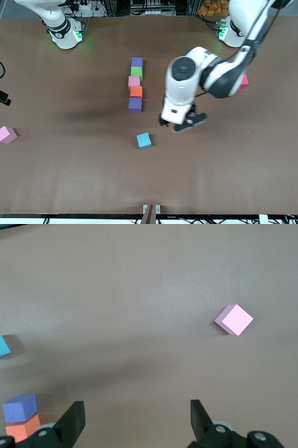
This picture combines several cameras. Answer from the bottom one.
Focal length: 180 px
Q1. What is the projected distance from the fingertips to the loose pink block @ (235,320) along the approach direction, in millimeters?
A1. 315 mm

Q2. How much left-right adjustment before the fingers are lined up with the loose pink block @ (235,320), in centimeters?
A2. 23.7 cm to the right

